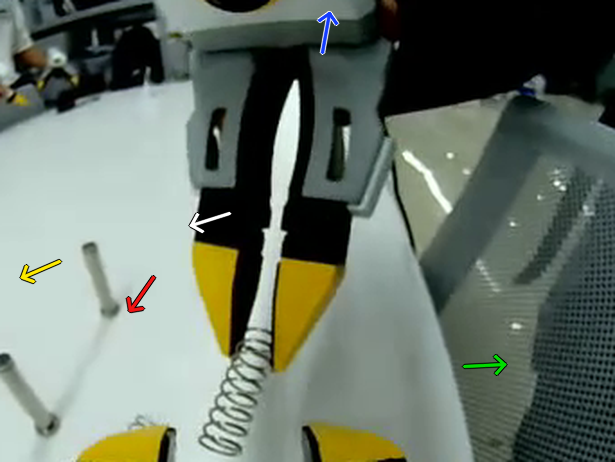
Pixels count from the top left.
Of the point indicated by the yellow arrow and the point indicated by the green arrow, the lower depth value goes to the point indicated by the green arrow.
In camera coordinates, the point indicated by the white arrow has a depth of 37 centimetres.
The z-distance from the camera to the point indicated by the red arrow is 25 centimetres.
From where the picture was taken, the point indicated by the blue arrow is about 11 centimetres away.
